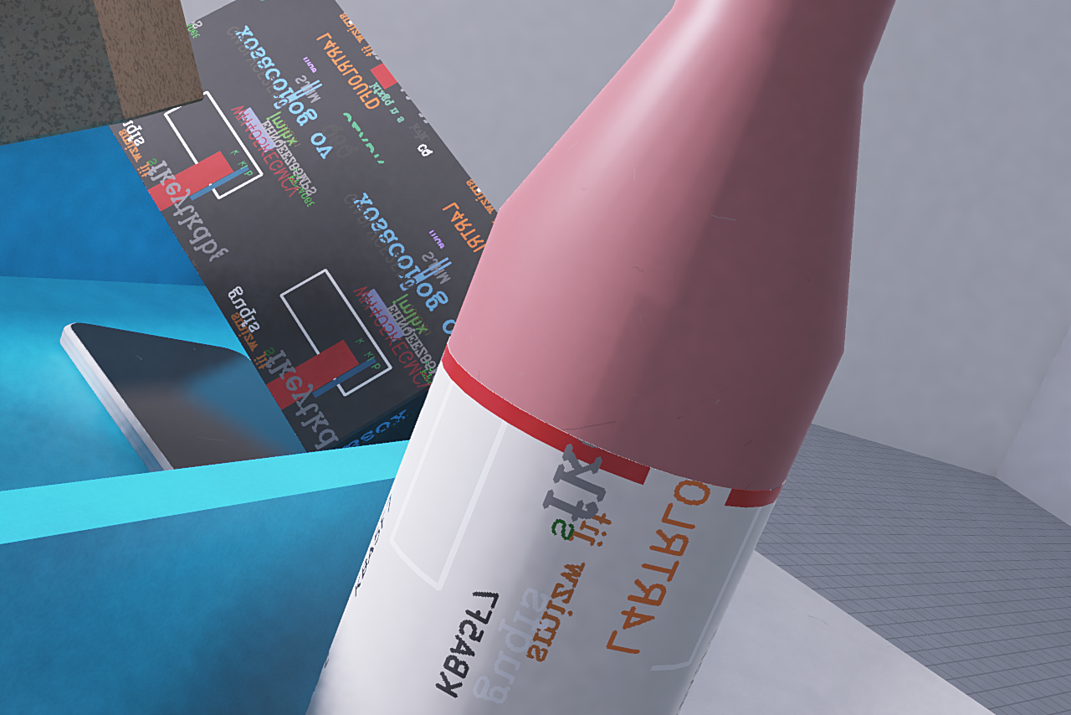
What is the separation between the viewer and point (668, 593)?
0.630ft

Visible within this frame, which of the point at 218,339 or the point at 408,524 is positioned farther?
the point at 218,339

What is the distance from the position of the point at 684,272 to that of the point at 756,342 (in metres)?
0.015

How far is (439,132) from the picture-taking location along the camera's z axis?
3672mm

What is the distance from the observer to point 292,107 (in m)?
0.434

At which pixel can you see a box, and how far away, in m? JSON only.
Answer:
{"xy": [316, 215], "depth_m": 0.414}

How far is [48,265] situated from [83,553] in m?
0.379

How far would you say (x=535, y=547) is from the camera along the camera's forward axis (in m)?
0.188

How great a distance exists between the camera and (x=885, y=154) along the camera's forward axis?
420.1cm

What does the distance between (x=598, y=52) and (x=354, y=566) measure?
11.874 ft

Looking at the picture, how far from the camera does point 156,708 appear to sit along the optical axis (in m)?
0.224

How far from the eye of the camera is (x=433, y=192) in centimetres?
41.5

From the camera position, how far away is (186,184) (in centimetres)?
42.3

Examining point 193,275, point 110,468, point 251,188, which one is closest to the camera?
point 110,468

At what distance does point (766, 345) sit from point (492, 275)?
0.043 meters

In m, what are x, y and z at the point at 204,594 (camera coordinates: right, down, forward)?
(-0.057, 0.041, 0.222)

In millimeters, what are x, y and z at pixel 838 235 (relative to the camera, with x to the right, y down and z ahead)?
(45, -18, 191)

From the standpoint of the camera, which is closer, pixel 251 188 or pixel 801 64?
pixel 801 64
